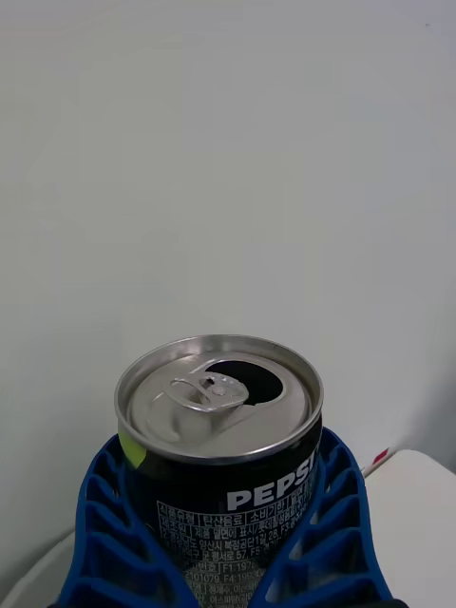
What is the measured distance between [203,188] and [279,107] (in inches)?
2.59

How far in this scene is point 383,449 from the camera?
0.58 metres

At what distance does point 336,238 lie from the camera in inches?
11.31

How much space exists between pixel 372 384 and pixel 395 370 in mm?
46

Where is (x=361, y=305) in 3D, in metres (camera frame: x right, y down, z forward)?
(0.127, 0.000, 0.350)

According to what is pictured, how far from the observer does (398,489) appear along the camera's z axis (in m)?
0.56

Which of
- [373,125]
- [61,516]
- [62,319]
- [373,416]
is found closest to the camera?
[62,319]

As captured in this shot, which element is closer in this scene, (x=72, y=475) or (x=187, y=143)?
(x=187, y=143)

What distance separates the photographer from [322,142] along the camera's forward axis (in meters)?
0.24

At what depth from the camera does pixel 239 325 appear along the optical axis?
0.26 metres

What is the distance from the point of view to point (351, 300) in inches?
13.26

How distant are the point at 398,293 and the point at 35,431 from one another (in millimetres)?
345

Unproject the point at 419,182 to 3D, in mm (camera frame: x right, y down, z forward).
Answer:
(167, -107, 322)

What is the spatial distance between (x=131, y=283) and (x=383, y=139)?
0.21 metres

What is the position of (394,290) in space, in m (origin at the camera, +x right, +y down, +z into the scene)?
(0.170, -0.016, 0.376)

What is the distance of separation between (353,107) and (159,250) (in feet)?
0.53

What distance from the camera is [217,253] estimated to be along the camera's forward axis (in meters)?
0.23

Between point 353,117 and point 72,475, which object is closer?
point 72,475

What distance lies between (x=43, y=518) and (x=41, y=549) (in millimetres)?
31

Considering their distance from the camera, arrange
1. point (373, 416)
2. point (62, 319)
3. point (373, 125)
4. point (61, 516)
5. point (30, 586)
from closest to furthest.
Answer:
point (62, 319) → point (30, 586) → point (61, 516) → point (373, 125) → point (373, 416)

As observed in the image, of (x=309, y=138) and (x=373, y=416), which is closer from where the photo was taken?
(x=309, y=138)

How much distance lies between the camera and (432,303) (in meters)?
0.44

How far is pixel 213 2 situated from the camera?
0.17 meters
